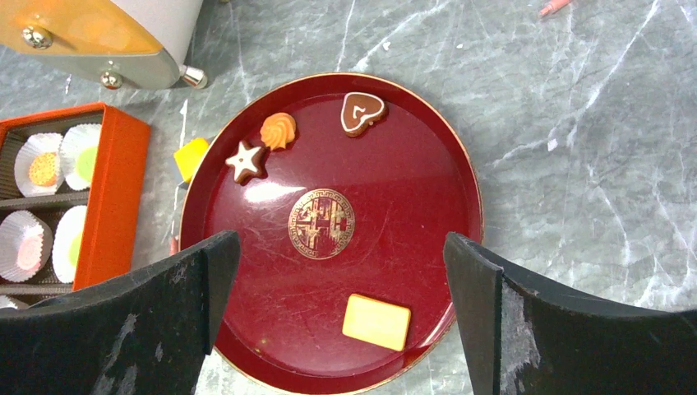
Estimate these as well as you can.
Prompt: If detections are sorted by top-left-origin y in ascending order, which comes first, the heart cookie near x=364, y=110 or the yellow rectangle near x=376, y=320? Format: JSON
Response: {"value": "the heart cookie"}

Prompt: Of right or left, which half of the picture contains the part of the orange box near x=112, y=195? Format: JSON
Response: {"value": "left"}

